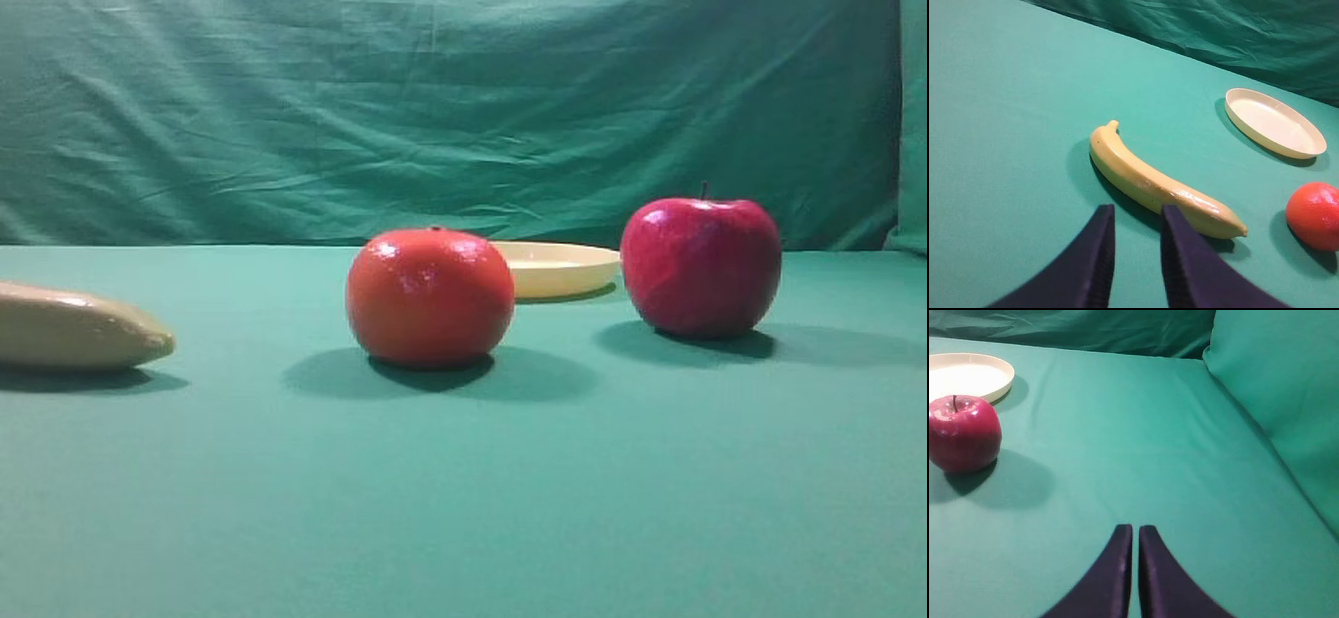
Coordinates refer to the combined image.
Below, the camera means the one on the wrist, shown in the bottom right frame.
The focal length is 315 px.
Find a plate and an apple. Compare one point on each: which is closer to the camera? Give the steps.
Plate: at (968, 374), depth: about 52.0 cm
Apple: at (962, 434), depth: about 29.7 cm
Depths: 29.7 < 52.0
Answer: apple
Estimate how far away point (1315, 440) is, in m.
0.337
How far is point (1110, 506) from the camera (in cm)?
31.7
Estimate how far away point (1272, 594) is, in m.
0.255
